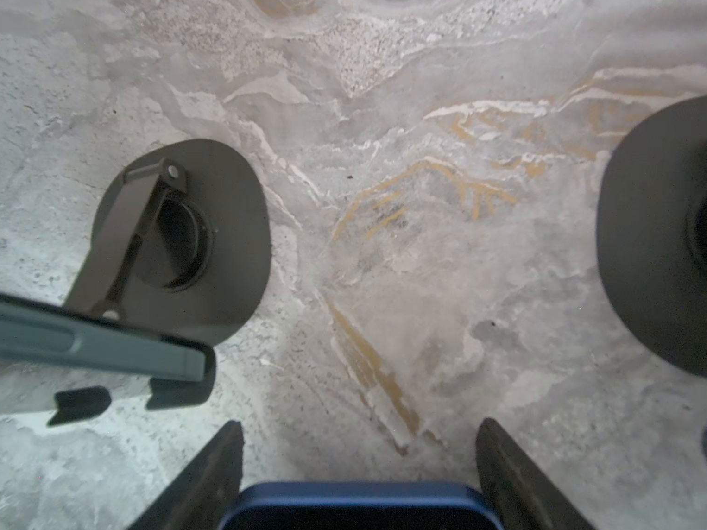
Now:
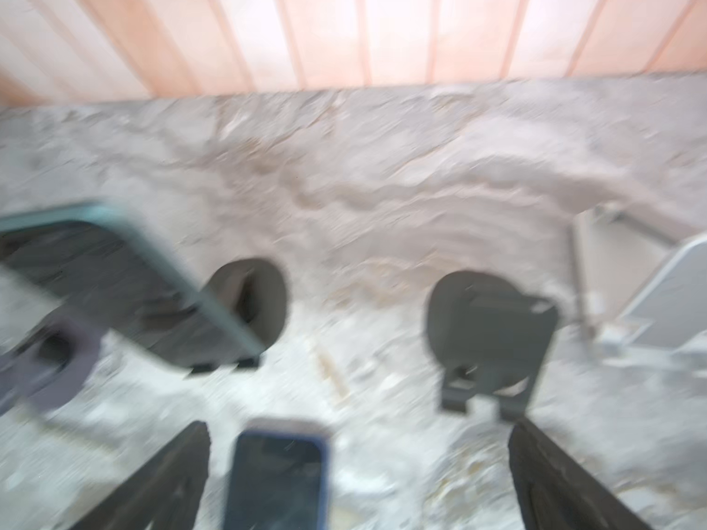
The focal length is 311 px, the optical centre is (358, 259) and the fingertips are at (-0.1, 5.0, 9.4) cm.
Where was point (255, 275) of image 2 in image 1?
[191, 179]
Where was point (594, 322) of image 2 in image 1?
out of view
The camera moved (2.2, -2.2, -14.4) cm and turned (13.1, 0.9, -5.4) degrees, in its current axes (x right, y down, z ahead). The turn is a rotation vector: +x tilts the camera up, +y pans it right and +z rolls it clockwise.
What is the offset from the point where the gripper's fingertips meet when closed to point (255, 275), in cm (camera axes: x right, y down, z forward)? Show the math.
In image 1: (191, 179)
Lens distortion: small
Corrected for the turn = (191, 179) rotated by (-13.1, -0.9, 5.4) degrees = (196, 236)
Disparity in x = 196 - 255 = -59 px
Pixels from centre = 196 - 358 = -162 px
Depth = (focal length * move right - pixels from centre * move ahead) / disparity = (311 * 2.2 - (-162) * (-14.4)) / (-59) = (684.2 - 2332.8) / (-59) = -1648.6 / (-59) = 27.9 cm
Right of the camera ~ -9.2 cm
Down from the camera ~ 1.3 cm
Offset = (right, down, depth) - fingertips = (-9.2, 1.3, 27.9) - (-0.1, 5.0, 9.4) = (-9.1, -3.7, 18.5) cm
Would closing now pinch that exact spot? no
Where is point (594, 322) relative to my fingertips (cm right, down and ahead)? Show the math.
In image 1: out of view, so can't triangulate
Depth ~ 21.9 cm
Right of the camera ~ 16.7 cm
Down from the camera ~ 4.1 cm
Offset = (right, down, depth) - fingertips = (16.7, 4.1, 21.9) - (-0.1, 5.0, 9.4) = (16.8, -0.9, 12.5) cm
Would closing now pinch that exact spot? no
